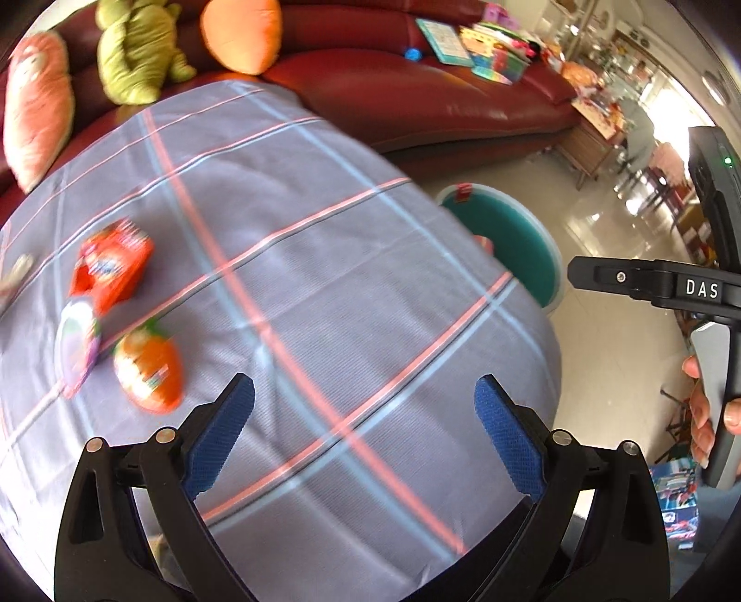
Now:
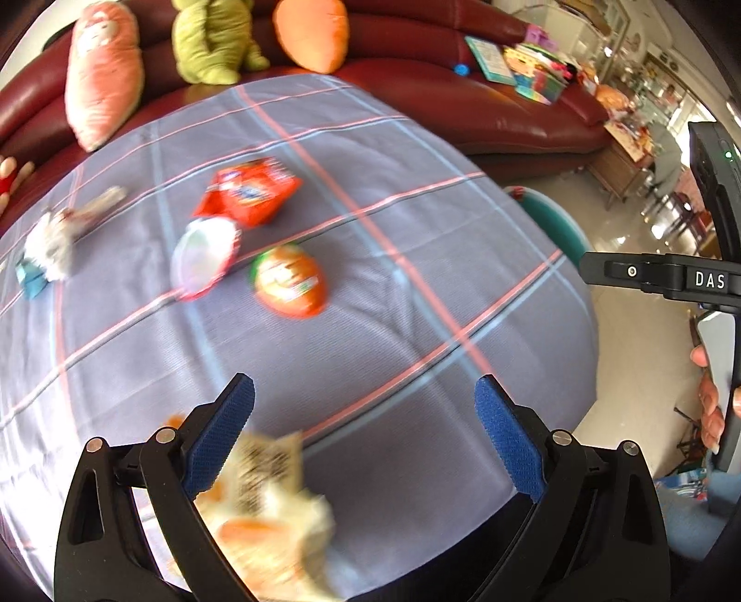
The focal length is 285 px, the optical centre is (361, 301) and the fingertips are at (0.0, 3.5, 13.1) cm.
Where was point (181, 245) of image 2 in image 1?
[59, 333]
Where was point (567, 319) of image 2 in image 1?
[511, 374]
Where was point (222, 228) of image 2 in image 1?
[84, 314]
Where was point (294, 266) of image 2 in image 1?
[140, 360]
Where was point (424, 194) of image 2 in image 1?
[313, 225]
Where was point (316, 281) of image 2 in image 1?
[166, 373]
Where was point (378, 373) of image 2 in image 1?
[237, 477]
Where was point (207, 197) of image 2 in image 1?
[76, 274]
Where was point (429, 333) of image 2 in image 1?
[298, 428]
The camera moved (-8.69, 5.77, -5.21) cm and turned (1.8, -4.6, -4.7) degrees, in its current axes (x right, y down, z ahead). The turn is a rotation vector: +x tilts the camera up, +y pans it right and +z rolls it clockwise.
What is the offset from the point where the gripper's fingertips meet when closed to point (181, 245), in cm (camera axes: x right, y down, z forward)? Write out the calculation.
Same point in image 1: (59, 333)
Lens distortion: too large to triangulate
Estimated depth ≈ 19.9 cm
Right of the camera ≈ -15.0 cm
Down from the camera ≈ -4.6 cm
From the fingertips = (right, down, depth) − fingertips = (-15.0, -4.6, 19.9) − (0.0, 3.5, 13.1) = (-15.0, -8.1, 6.8) cm
If I closed now, would that point be between the fingertips? no
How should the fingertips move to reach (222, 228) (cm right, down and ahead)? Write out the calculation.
Same point in image 1: (84, 314)
Lens distortion: too large to triangulate
Estimated depth ≈ 20.8 cm
Right of the camera ≈ -11.4 cm
Down from the camera ≈ -5.9 cm
From the fingertips = (right, down, depth) − fingertips = (-11.4, -5.9, 20.8) − (0.0, 3.5, 13.1) = (-11.4, -9.4, 7.7) cm
If I closed now, would that point be between the fingertips? no
